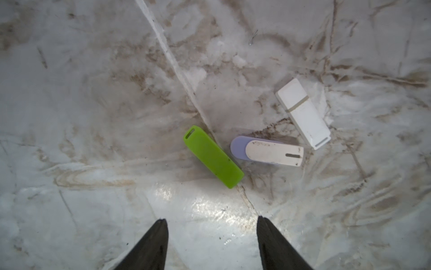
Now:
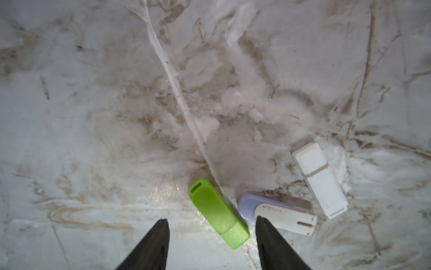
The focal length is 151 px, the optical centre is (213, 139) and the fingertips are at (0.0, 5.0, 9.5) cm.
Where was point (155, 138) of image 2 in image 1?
[149, 93]
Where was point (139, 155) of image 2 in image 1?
[135, 112]
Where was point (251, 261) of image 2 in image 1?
[247, 201]
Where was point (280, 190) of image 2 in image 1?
[268, 130]
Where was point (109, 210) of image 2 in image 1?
[111, 168]
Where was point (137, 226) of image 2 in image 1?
[138, 181]
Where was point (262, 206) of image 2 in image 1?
[252, 142]
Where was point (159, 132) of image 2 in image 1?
[152, 87]
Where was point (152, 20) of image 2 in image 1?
out of view
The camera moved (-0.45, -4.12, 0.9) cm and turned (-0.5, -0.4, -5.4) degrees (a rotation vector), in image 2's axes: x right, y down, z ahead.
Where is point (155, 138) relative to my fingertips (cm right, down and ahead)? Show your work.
Same point in image 1: (149, 93)
Lens distortion: small
Corrected for the turn = (149, 93) rotated by (0.5, 0.4, 5.4) degrees = (155, 86)
Parallax in y = 86 - 138 = -52 px
Pixels from centre = 86 - 139 = -53 px
Depth = (focal length * move down - pixels from centre * move ahead) / parallax = (151 * (-4.12) - (-53) * 0.9) / (-52) = (-622.12 - (-47.7)) / (-52) = -574.42 / (-52) = 11.0 cm
Right of the camera = (x - centre x) * depth / focal length = (155 - 213) * 11.0 / 151 = -4.2 cm
Down from the camera = (y - centre y) * depth / focal length = (138 - 139) * 11.0 / 151 = -0.1 cm
Offset = (right, down, depth) - fingertips = (-4.2, -0.1, 11.0) - (0.0, 5.0, 9.5) = (-4.2, -5.1, 1.5) cm
If I closed now, would that point be between the fingertips? no
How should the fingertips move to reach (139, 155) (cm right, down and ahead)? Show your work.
Same point in image 1: (135, 112)
Lens distortion: small
Corrected for the turn = (135, 112) rotated by (0.5, 0.4, 5.4) degrees = (139, 104)
Parallax in y = 104 - 155 = -51 px
Pixels from centre = 104 - 139 = -35 px
Depth = (focal length * move down - pixels from centre * move ahead) / parallax = (151 * (-4.12) - (-35) * 0.9) / (-51) = (-622.12 - (-31.5)) / (-51) = -590.62 / (-51) = 11.6 cm
Right of the camera ~ -5.6 cm
Down from the camera ~ 1.1 cm
Offset = (right, down, depth) - fingertips = (-5.6, 1.1, 11.6) - (0.0, 5.0, 9.5) = (-5.6, -3.9, 2.1) cm
If I closed now, would that point be between the fingertips? no
